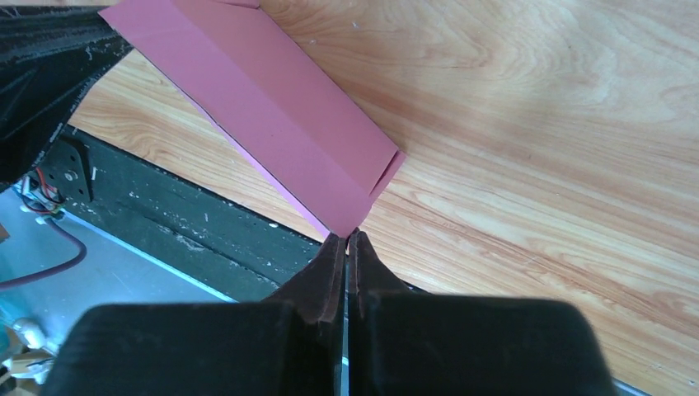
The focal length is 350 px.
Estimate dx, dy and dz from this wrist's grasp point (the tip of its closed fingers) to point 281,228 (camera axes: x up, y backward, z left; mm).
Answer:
(-8, -143, 47)

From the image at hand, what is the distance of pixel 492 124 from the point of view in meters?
0.193

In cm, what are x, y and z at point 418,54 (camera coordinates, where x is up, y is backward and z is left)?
(7.6, -19.0, -3.9)

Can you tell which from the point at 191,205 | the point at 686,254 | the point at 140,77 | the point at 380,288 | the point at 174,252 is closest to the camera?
the point at 380,288

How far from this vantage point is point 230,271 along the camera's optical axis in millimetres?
338

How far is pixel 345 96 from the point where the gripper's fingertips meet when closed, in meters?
0.100

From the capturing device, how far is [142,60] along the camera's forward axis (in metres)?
0.261

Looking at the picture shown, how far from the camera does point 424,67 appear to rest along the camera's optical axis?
0.629ft

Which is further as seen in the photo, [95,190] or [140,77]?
[95,190]

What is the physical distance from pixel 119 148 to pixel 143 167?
0.031m

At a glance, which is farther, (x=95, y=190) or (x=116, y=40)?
(x=95, y=190)

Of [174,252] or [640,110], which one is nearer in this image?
[640,110]

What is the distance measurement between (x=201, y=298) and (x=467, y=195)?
307 mm

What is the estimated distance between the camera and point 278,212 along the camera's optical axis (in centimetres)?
28.6

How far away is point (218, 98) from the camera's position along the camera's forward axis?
139mm

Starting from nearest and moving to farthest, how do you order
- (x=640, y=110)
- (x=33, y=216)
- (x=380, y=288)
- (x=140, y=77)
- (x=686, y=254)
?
(x=380, y=288) < (x=640, y=110) < (x=686, y=254) < (x=140, y=77) < (x=33, y=216)

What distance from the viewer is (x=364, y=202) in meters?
0.150

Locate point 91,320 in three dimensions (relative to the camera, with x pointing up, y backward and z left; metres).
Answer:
(-0.012, -0.033, 0.024)

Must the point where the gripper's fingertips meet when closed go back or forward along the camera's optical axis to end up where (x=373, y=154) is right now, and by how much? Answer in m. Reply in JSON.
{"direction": "forward", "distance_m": 0.037}

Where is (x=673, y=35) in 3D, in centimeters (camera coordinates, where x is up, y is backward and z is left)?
(6.8, -14.9, -13.9)

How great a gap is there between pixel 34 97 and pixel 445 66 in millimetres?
182

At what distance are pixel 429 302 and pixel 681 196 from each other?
21.5cm

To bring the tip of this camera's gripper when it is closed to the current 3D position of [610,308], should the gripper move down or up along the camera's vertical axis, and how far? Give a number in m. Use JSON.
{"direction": "down", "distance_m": 0.053}

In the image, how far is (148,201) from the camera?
339mm

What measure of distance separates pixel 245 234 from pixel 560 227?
24.0 centimetres

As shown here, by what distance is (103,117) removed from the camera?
1.015 ft

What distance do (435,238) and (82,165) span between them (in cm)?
33.7
